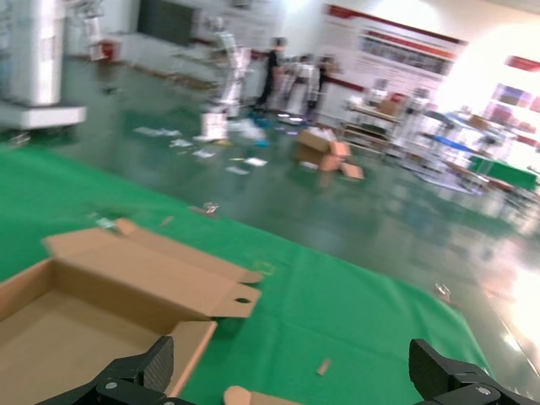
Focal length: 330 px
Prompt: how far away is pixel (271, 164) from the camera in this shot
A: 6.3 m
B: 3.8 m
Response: B: 3.8 m

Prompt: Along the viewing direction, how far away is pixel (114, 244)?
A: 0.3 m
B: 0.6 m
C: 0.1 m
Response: B: 0.6 m

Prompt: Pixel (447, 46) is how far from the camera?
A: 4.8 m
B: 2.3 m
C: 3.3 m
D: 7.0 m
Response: A: 4.8 m

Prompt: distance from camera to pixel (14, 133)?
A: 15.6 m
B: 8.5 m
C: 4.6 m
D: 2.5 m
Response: D: 2.5 m

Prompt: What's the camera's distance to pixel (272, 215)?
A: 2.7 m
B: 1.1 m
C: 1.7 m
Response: A: 2.7 m

